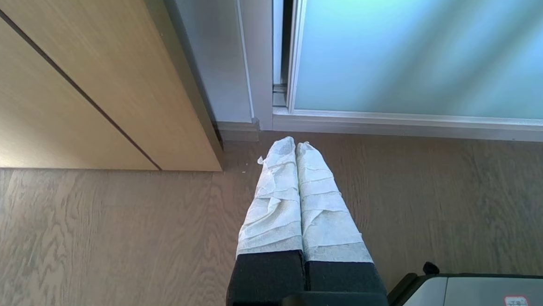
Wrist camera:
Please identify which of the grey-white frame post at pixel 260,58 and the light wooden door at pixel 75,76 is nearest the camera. light wooden door
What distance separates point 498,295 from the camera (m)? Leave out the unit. 0.432
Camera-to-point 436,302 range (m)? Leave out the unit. 0.429
